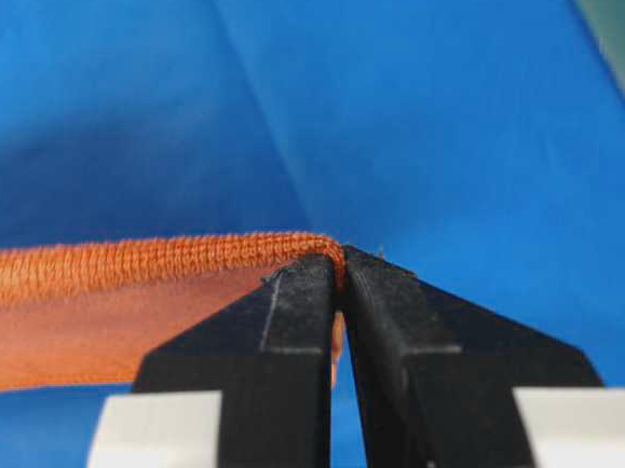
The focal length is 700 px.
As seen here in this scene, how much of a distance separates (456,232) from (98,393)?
178mm

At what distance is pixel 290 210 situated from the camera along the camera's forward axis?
0.33 metres

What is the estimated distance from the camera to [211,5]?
0.36 m

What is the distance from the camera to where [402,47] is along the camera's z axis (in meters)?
0.36

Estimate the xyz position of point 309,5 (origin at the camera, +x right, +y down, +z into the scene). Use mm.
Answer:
(-2, -120, 368)

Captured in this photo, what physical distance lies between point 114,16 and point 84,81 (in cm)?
4.0

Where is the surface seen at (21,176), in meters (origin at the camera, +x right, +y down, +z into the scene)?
(-0.139, -0.028, 0.332)

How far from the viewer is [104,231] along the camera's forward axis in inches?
12.84

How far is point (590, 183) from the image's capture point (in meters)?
0.34

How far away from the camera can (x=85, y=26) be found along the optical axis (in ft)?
1.18

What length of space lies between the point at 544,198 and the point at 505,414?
285 millimetres

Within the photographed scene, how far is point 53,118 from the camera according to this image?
0.34 metres

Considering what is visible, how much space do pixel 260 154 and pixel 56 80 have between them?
4.31 inches

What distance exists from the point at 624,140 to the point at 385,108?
4.72 inches

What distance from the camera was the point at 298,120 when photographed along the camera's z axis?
0.35 metres

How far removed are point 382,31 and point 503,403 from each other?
1.034 ft

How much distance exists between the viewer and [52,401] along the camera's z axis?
301 millimetres

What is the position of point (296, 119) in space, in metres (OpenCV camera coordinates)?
(-0.008, -0.057, 0.348)
